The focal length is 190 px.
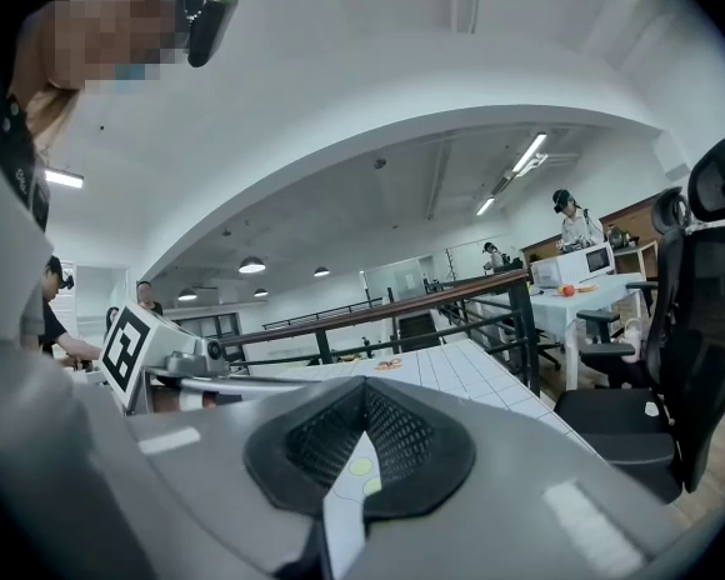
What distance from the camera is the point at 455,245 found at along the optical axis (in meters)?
5.295

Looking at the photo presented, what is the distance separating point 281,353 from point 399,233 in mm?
5630

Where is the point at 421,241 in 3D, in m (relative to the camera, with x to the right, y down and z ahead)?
(1.805, -1.465, 5.501)

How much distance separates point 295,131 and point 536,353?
227.2 cm

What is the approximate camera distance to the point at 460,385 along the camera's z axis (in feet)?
1.535

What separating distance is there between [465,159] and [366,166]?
2.090 meters

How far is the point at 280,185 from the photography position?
4.487 ft

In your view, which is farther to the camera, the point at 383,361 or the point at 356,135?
the point at 356,135

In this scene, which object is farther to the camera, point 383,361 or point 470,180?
point 470,180

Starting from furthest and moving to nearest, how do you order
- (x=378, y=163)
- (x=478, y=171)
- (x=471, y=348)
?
(x=478, y=171), (x=378, y=163), (x=471, y=348)

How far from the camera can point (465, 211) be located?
5196 millimetres

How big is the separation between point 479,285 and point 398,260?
4.837 m

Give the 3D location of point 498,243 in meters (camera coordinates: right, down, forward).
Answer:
(4.210, -1.447, 5.025)

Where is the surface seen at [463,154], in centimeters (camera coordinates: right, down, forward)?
(198.0, -268.1, 297.8)

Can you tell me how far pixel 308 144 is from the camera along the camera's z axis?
3.775 feet

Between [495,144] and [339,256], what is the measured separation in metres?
5.003

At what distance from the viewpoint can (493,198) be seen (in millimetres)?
3931

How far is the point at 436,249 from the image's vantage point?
5422 millimetres

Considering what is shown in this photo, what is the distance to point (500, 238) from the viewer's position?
4.992 metres

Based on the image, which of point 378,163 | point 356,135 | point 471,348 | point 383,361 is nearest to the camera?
point 471,348

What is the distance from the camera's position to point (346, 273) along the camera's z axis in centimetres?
586.5

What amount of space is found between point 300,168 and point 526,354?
1986 mm

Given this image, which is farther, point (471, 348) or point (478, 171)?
point (478, 171)
